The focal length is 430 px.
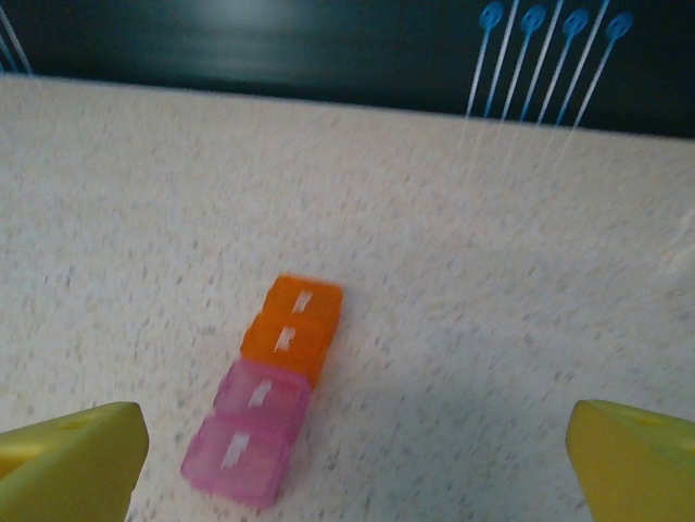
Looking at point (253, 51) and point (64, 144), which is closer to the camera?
point (64, 144)

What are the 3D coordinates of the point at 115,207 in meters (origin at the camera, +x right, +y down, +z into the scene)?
(-0.175, -0.044, 0.317)

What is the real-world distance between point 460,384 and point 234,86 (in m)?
0.406

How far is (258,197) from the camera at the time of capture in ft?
1.080

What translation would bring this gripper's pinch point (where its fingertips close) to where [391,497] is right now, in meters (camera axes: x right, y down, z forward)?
(0.017, 0.068, 0.094)

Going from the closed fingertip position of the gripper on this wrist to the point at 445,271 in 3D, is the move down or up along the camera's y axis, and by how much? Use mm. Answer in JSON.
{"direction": "up", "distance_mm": 31}

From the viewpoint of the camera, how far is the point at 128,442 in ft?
0.287

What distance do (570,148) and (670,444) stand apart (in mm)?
384

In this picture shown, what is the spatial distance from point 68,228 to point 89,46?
0.285 metres

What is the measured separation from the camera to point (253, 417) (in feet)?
0.614

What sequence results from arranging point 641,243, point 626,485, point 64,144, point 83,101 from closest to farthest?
point 626,485, point 641,243, point 64,144, point 83,101

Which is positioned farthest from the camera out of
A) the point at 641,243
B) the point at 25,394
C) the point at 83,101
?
the point at 83,101

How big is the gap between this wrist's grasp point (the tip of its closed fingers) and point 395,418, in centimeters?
12.8

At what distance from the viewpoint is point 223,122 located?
40.7cm

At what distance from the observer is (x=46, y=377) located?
221mm

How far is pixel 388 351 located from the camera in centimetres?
23.8

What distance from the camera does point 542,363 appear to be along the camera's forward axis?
0.236 meters

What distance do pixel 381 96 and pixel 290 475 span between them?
0.384 m

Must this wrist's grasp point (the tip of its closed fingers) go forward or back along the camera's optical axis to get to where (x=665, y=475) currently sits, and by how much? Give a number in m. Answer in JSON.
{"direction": "back", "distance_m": 0.026}

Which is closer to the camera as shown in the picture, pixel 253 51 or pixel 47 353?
pixel 47 353

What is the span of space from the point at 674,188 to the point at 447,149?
0.191 metres

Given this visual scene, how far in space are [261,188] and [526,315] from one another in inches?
8.45

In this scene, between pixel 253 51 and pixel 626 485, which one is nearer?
pixel 626 485

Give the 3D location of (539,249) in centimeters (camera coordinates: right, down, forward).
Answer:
(13.4, -1.1, 29.8)

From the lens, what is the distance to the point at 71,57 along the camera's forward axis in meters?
0.476

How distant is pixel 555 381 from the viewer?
228 mm

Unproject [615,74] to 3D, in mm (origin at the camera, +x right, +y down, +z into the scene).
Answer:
(252, -181, 398)
